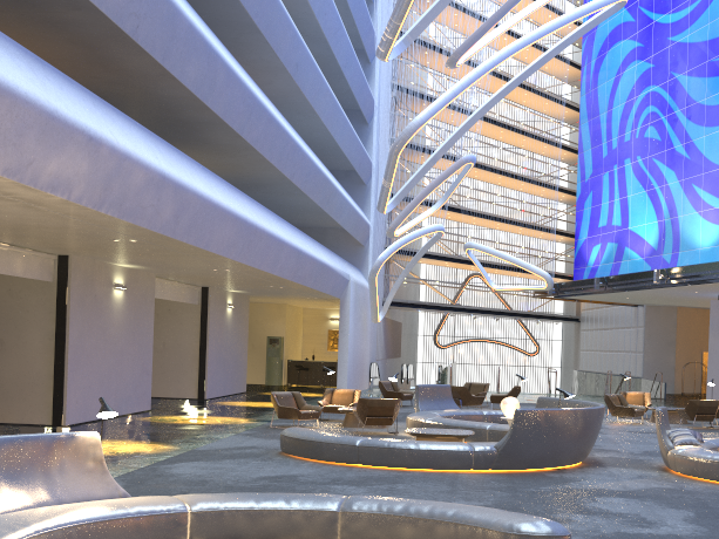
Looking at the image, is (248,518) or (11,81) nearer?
(248,518)

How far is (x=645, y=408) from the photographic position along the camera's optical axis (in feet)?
89.0

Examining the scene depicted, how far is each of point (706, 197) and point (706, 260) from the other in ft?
7.05

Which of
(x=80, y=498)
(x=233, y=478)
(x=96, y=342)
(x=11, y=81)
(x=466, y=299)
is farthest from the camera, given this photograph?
(x=466, y=299)

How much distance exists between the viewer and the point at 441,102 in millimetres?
28834

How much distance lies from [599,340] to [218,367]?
1218 inches

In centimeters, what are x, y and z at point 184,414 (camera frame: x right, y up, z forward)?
(-426, -355, 2559)

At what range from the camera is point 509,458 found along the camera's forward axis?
1534 cm

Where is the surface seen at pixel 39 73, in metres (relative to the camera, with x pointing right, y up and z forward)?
(-3.48, 2.13, 11.86)

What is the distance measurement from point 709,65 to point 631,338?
19.7 metres

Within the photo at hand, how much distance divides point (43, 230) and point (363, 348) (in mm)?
25706

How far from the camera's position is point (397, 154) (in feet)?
95.5

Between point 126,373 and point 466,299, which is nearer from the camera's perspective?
point 126,373

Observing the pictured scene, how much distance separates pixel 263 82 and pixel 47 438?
72.9 ft

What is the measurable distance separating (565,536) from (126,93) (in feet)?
51.6

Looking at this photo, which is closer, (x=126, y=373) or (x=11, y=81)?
(x=11, y=81)

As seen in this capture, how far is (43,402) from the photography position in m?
21.2

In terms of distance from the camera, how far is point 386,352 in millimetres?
51911

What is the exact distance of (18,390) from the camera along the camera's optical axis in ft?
69.8

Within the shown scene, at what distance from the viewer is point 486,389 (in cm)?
3278

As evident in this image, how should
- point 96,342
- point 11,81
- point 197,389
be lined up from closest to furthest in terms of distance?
1. point 11,81
2. point 96,342
3. point 197,389

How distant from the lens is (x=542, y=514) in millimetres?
11498

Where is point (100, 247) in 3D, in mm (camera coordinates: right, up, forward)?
(-4711, 375, 19450)
